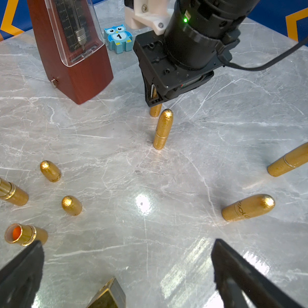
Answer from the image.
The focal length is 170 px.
(1) Across and up/down, how far is the small blue owl block located at (118, 39) from where the TCP is pointing?
Solution: left 22 millimeters / up 120 millimeters
(2) Is the small blue owl block located at (118, 39) beyond where the jaws end up after a 300 millimeters advance along their pointing direction? Yes or no?
Solution: yes
